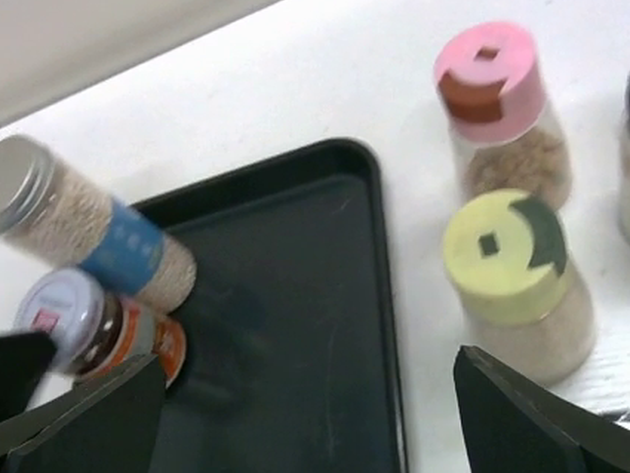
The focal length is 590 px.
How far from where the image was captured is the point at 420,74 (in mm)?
429

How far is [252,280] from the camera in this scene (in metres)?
0.410

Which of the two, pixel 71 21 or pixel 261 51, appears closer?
pixel 261 51

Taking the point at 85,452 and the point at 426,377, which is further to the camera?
the point at 426,377

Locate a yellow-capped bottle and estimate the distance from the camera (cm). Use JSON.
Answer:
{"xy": [518, 283], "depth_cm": 21.5}

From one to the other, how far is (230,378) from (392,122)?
0.690 feet

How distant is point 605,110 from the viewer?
35.2 cm

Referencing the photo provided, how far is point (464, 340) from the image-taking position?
325 millimetres

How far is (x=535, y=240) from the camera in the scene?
22.0 centimetres

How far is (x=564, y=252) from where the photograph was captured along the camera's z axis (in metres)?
0.219

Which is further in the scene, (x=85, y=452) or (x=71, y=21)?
(x=71, y=21)

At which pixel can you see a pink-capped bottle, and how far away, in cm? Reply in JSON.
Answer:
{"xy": [503, 113], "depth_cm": 26.7}

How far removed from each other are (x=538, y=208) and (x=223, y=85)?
1.187 ft

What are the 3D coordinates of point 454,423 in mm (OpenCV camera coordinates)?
(75, 101, 305)

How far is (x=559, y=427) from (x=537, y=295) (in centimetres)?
14.0

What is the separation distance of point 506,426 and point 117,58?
1.991ft

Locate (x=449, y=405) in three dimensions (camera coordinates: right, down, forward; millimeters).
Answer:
(74, 93, 311)

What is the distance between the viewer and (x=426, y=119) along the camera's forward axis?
1.340ft

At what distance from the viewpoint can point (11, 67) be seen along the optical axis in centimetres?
63.1
